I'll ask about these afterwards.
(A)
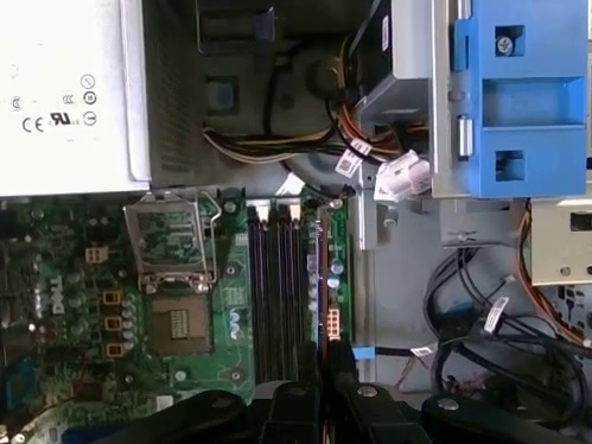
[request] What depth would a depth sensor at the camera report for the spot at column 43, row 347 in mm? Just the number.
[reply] 324
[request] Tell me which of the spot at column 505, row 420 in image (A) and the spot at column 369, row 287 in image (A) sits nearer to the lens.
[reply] spot at column 505, row 420 in image (A)
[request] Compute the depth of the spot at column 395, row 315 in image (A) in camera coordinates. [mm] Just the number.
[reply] 347
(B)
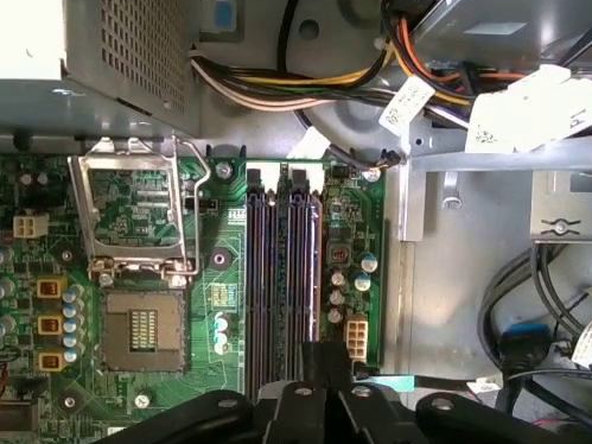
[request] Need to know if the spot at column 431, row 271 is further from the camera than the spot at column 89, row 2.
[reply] Yes.
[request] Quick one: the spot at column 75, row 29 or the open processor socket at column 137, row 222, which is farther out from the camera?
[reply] open processor socket at column 137, row 222
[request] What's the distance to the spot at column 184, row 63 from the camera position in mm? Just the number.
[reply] 194
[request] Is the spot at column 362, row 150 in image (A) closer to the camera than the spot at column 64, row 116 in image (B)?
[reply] No.
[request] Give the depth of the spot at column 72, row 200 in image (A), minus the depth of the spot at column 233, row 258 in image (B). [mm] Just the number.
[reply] 85
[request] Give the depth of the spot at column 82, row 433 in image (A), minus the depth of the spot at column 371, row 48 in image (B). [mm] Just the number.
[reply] 91
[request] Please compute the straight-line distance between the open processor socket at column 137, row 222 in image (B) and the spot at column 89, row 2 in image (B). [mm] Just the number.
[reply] 149
